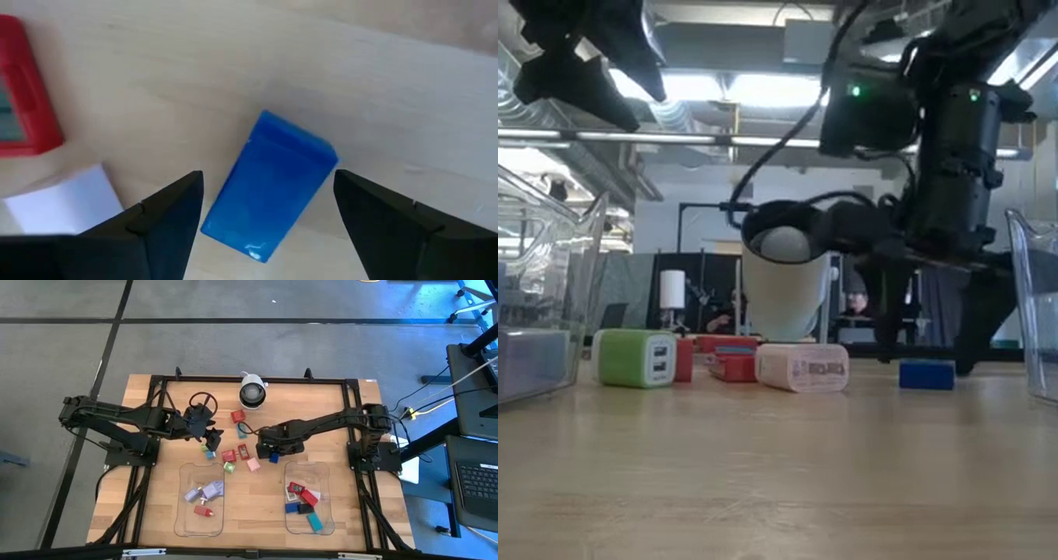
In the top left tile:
Question: width of the blue block @ (269, 183)?
Answer: 35 millimetres

